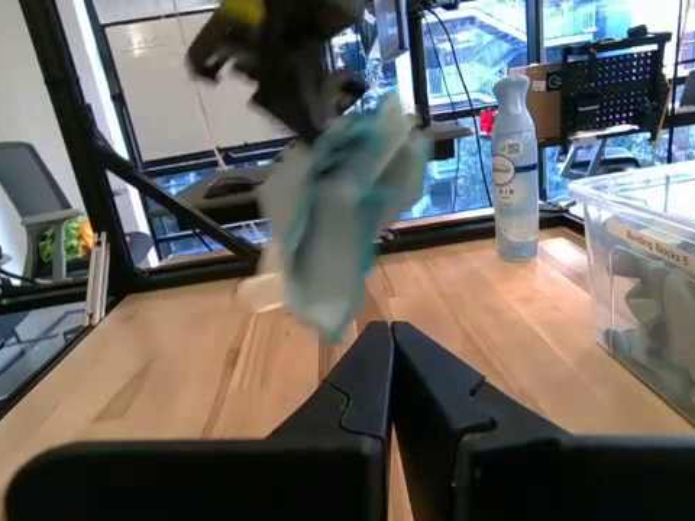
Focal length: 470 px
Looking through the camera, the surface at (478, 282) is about 60.9 centimetres away.
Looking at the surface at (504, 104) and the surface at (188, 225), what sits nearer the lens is the surface at (504, 104).
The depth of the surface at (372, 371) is 7.8 centimetres.
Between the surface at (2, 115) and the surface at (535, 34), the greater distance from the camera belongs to the surface at (535, 34).
